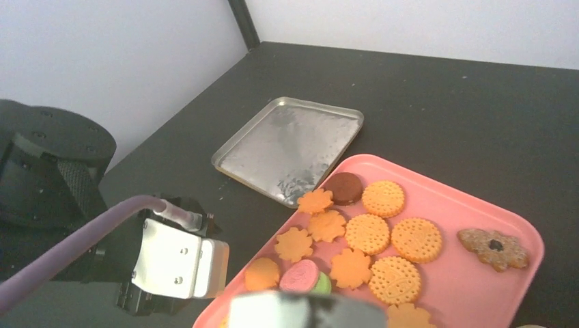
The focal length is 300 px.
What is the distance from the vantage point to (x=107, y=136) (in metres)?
0.208

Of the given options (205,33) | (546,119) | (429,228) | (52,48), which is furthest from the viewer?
(205,33)

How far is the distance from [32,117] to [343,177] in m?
0.302

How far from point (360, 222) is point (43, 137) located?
28.4 cm

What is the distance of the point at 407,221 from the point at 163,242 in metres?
0.239

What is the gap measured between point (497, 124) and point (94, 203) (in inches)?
17.65

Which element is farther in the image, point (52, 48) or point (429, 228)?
point (52, 48)

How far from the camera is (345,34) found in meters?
0.616

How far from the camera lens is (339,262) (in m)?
0.303

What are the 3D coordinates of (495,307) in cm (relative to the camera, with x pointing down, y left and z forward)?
(12.1, -17.8, 24.8)

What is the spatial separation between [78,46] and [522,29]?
0.728 metres

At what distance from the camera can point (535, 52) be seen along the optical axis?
1.419ft

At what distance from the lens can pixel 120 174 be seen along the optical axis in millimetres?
550

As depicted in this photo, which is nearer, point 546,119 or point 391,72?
point 546,119

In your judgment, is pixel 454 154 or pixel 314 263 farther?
pixel 454 154

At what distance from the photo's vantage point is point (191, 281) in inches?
8.22

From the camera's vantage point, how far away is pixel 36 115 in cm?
18.1

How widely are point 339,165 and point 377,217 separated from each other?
9.4 centimetres

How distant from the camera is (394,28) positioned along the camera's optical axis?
0.540m

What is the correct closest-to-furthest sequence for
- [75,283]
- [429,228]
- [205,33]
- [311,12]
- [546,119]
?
[429,228] < [546,119] < [75,283] < [311,12] < [205,33]

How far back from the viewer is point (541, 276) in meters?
0.256

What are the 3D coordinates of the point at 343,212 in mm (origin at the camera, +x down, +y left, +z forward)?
(57, -67, 350)

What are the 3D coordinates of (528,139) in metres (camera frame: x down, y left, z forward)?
(-0.030, -0.291, 0.350)
